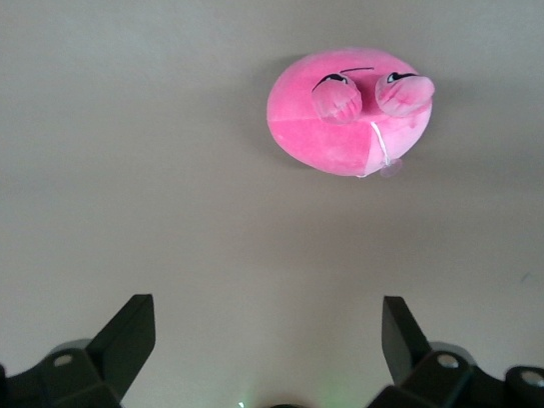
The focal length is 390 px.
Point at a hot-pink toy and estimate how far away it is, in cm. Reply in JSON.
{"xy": [350, 108], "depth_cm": 33.3}
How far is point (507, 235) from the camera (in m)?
0.58
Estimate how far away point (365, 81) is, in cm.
37.8
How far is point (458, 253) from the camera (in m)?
0.59
